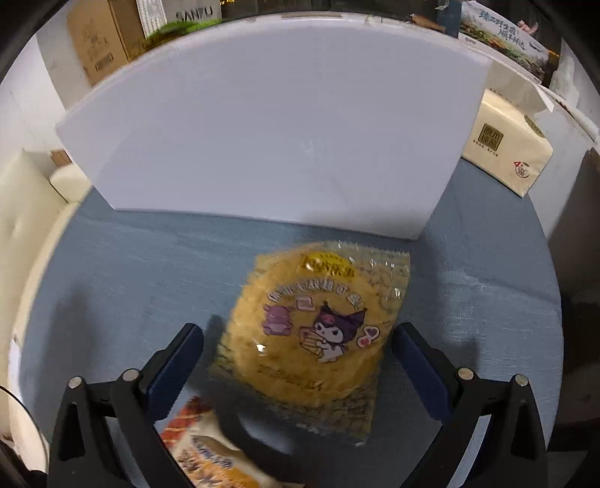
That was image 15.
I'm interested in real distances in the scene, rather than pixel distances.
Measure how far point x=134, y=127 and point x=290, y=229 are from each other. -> Roughly 11.6 centimetres.
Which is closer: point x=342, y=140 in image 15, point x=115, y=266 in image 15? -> The closer one is point x=342, y=140 in image 15.
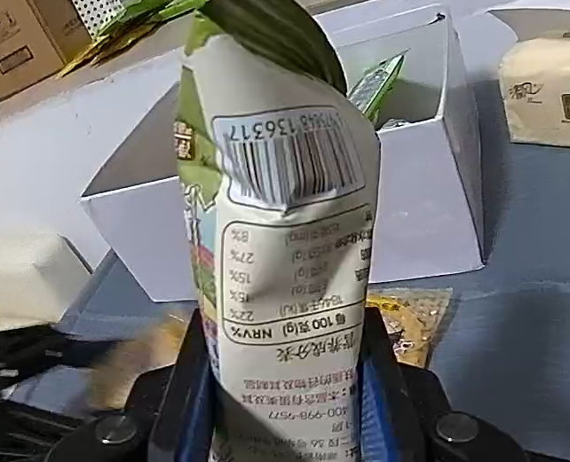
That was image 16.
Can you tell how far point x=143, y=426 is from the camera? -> About 8.2 centimetres from the camera.
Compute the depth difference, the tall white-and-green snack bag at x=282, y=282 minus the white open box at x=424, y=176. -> That's about -21.5 centimetres.
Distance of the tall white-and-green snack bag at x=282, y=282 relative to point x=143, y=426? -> It's about 3.3 centimetres.
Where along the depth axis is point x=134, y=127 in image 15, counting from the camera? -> I'd say 8.8 centimetres.
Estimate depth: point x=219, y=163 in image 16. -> Around 9.0 centimetres.
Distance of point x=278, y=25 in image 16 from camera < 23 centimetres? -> yes
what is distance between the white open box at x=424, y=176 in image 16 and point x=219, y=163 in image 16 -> The distance is about 23.7 centimetres.
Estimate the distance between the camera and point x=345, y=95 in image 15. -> Point x=345, y=95 in image 15 sits about 6.6 centimetres away.
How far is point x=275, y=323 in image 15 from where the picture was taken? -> That's 9.9 centimetres.
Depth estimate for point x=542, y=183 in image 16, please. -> I'd say 37.9 centimetres.
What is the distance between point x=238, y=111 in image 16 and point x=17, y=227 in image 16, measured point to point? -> Estimated: 108.1 centimetres.
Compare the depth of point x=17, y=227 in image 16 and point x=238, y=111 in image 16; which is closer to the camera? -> Should be point x=238, y=111 in image 16.
